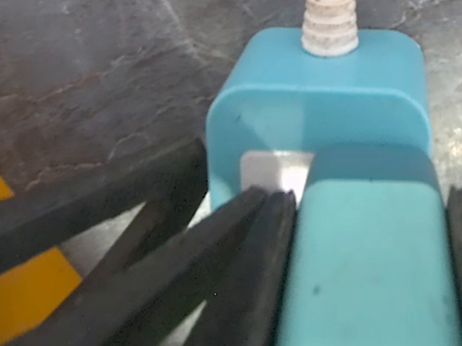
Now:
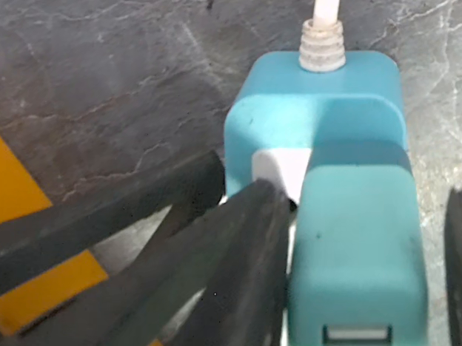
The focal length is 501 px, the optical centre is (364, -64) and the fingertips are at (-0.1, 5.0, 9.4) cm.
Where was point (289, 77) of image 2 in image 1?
[290, 61]
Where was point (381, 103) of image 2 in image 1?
[402, 100]
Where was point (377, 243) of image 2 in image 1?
[398, 304]
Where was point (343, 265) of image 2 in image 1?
[349, 340]
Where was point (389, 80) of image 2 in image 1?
[413, 71]
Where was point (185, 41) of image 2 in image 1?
[164, 17]
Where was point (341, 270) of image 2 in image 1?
out of view
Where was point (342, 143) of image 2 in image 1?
[353, 147]
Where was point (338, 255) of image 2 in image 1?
[343, 323]
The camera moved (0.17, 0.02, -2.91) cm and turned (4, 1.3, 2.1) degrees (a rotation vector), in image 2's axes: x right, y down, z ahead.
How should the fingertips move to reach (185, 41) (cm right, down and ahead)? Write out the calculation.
Match in image 1: (164, 17)
Lens distortion: small
Without the rotation = (164, 17) rotated by (-4, -1.3, -2.1) degrees = (152, 62)
Parallax in x = 152 - 185 = -33 px
Pixels from centre = 152 - 364 = -212 px
Depth = (focal length × move right - pixels from centre × move ahead) / parallax = (501 × 0.17 - (-212) × (-2.91)) / (-33) = (85.17 - 616.92) / (-33) = -531.75 / (-33) = 16.1 cm
Right of the camera ≈ -5.8 cm
Down from the camera ≈ 3.2 cm
From the fingertips = (right, down, depth) - fingertips = (-5.8, 3.2, 16.1) - (-0.1, 5.0, 9.4) = (-5.7, -1.8, 6.7) cm
Between the fingers? no
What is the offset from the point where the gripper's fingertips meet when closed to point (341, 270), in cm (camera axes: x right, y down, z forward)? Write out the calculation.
Match in image 1: out of view, so can't triangulate
Depth ≈ 8.8 cm
Right of the camera ≈ -0.4 cm
Down from the camera ≈ 5.5 cm
From the fingertips = (right, down, depth) - fingertips = (-0.4, 5.5, 8.8) - (-0.1, 5.0, 9.4) = (-0.3, 0.5, -0.6) cm
Between the fingers? yes
